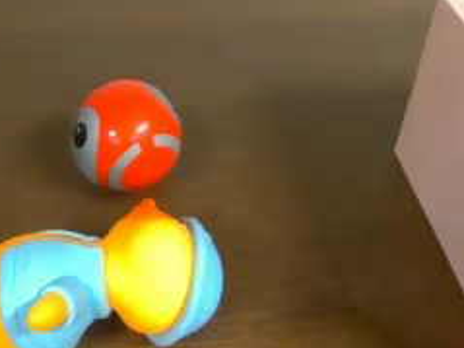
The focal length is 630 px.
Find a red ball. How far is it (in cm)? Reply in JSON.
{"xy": [129, 127], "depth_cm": 31.0}
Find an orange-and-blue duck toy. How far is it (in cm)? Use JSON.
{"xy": [59, 277], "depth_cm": 23.7}
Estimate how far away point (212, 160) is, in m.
0.37
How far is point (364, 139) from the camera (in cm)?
38.4
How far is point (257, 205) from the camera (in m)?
0.34
